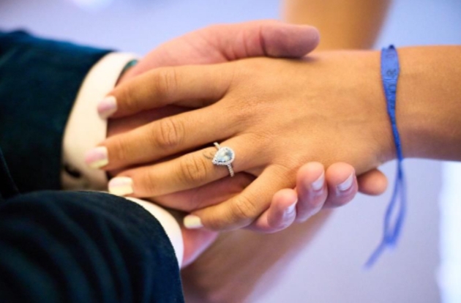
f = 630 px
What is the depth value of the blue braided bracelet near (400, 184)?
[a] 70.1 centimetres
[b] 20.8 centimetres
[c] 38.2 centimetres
c

